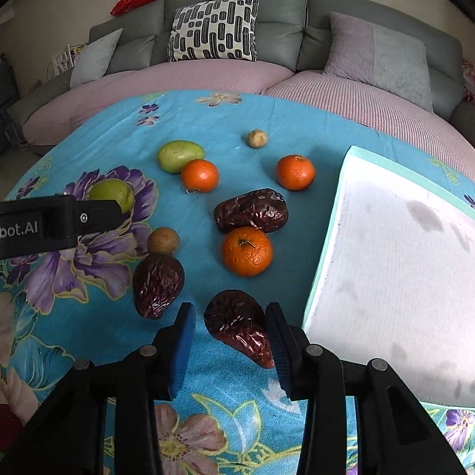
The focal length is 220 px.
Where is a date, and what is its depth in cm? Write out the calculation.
Position in the image: (238, 327)
Opposite edges: (233, 348), (259, 304)
Size in pixels = sqrt((259 - 233)**2 + (348 - 304)**2) = 51 px
Physical size ~ 2.9 cm
Distance from the camera = focal length * physical size / size in pixels = 220 * 2.9 / 51 = 12.5 cm
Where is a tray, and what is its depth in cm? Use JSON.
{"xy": [412, 278], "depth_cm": 14.3}
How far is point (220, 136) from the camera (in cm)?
27.0
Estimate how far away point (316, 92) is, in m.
0.388
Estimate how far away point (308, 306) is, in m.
0.116
